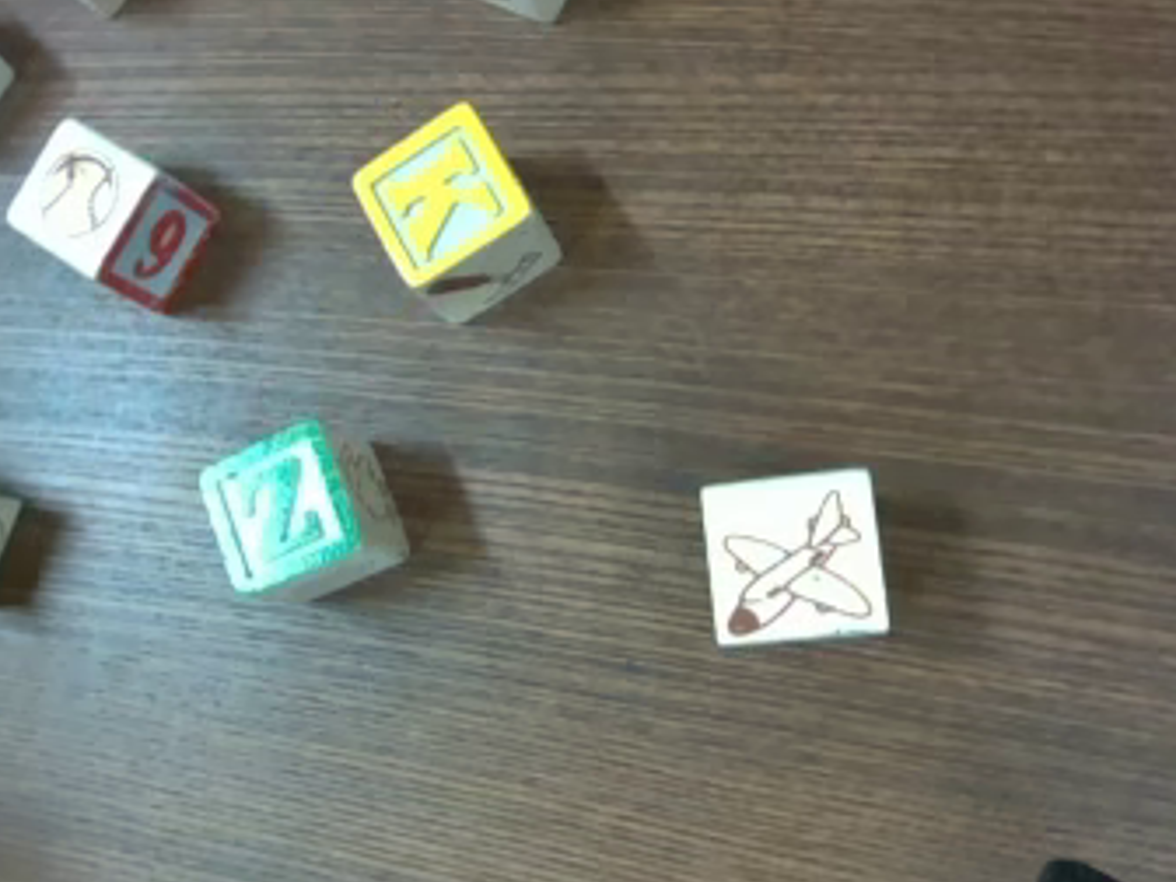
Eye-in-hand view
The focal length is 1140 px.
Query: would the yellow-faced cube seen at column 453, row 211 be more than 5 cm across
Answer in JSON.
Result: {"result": false}
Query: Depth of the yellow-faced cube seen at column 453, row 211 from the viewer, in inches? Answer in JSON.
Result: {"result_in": 9.0}
